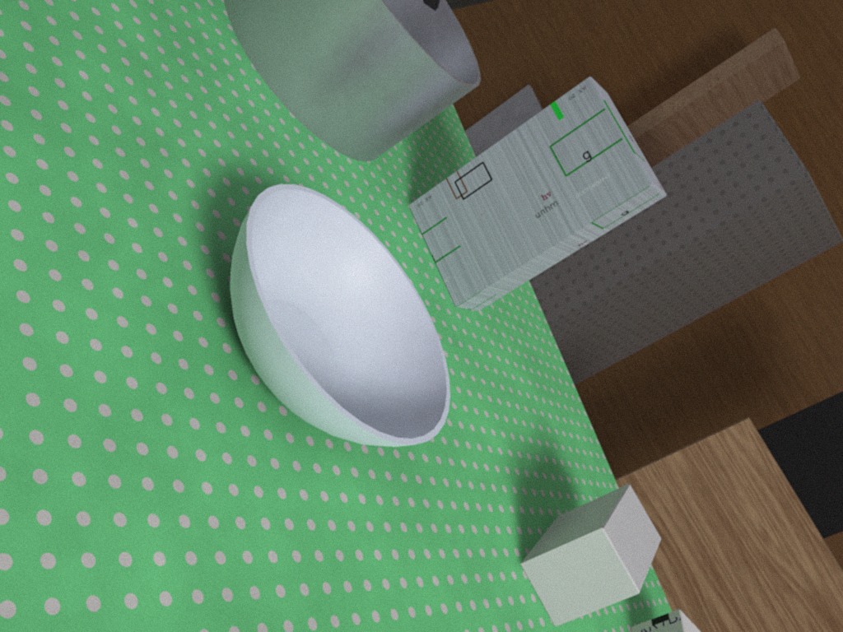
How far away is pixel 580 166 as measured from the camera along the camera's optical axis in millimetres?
555

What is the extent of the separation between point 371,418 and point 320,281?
0.081m

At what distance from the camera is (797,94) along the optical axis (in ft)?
10.274

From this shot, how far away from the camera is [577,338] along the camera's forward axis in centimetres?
213.2

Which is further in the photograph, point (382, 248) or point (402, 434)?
point (382, 248)

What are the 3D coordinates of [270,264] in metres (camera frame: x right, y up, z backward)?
(-0.075, 0.026, -0.406)

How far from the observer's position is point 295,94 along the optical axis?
0.532m

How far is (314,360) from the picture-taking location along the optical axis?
40.6cm

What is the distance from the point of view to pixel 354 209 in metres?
0.543

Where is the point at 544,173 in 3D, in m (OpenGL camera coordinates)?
(0.086, 0.100, -0.568)

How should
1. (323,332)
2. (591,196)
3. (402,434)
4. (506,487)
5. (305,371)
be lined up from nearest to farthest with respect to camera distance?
1. (305,371)
2. (402,434)
3. (323,332)
4. (506,487)
5. (591,196)

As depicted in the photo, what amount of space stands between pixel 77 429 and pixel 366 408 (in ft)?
0.524

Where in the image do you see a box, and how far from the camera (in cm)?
[593, 556], 45.8 cm

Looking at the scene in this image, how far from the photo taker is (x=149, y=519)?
28.1 cm

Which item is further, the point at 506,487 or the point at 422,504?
the point at 506,487

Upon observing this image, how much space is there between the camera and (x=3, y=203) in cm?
30.1

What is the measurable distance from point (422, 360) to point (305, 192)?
10.7 centimetres

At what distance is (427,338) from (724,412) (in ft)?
10.038
